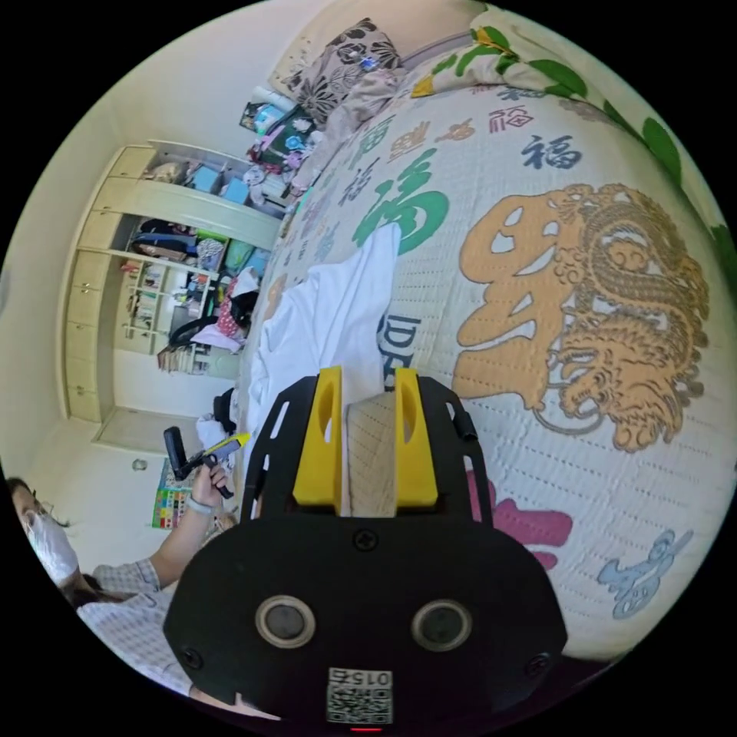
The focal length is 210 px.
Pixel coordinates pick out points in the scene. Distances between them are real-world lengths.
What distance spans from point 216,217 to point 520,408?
281.6cm

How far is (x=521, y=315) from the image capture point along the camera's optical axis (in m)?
0.107

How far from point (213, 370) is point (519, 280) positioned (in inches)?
114.43

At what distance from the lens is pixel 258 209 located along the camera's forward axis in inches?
71.88

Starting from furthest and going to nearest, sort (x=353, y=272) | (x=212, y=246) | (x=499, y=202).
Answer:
(x=212, y=246), (x=353, y=272), (x=499, y=202)

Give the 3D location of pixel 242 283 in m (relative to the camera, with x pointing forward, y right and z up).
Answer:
(1.169, -0.815, 0.583)

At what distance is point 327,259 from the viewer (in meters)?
0.327

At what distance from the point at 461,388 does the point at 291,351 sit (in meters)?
0.310

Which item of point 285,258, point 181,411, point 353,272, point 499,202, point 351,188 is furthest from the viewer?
point 181,411

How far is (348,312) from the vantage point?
23.3 cm

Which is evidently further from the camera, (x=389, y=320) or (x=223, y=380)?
(x=223, y=380)

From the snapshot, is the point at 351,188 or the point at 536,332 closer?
the point at 536,332

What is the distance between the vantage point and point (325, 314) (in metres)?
0.267

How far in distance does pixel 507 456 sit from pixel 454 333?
0.087 metres

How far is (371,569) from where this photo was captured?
38 mm

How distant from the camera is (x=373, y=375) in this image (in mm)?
192

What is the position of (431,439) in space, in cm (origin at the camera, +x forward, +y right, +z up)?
(7.7, 2.4, -2.4)

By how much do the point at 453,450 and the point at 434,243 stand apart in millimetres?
170

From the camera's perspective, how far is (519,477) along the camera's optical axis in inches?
3.71

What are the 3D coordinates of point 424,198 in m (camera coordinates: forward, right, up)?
(0.176, 0.057, 0.183)

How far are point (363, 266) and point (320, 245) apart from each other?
220mm

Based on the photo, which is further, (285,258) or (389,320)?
(285,258)

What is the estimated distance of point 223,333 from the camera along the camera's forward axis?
4.186 feet
